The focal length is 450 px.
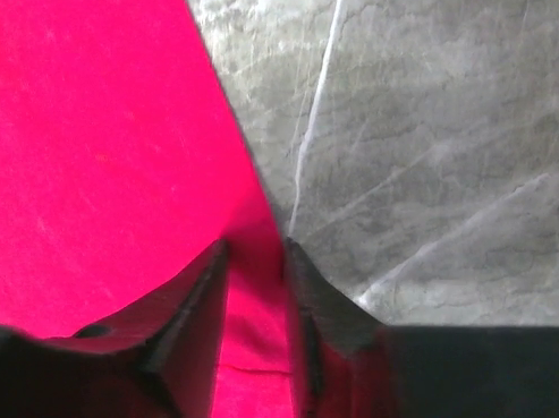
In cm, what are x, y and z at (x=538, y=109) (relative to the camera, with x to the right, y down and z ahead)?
(7.8, -3.0, 13.5)

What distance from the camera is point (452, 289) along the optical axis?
15.9cm

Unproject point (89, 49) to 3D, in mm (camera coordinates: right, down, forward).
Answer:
(-55, -46, 126)

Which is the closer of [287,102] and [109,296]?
[287,102]

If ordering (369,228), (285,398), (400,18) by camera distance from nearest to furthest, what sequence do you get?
1. (400,18)
2. (369,228)
3. (285,398)

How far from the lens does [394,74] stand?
0.13 meters

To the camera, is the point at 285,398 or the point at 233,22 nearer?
the point at 233,22

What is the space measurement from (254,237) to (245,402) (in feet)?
0.23

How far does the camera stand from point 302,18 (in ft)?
0.41

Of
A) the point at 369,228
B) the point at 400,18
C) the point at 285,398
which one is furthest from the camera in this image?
the point at 285,398

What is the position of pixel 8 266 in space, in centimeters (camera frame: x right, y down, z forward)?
(-9.4, 2.0, 15.3)

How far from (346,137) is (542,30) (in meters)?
0.06

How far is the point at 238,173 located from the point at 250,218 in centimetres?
1.6

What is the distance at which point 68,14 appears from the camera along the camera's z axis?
123 mm

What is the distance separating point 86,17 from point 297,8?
6.0 cm

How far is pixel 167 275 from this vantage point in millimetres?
154

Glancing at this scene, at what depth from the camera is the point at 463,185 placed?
5.66 inches

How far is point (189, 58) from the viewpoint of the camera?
12.8cm

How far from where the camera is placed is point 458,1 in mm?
123

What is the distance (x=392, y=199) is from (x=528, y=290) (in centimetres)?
6.2

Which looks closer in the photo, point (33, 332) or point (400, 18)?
point (400, 18)

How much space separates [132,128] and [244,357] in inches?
3.60

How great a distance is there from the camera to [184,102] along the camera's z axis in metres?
0.13
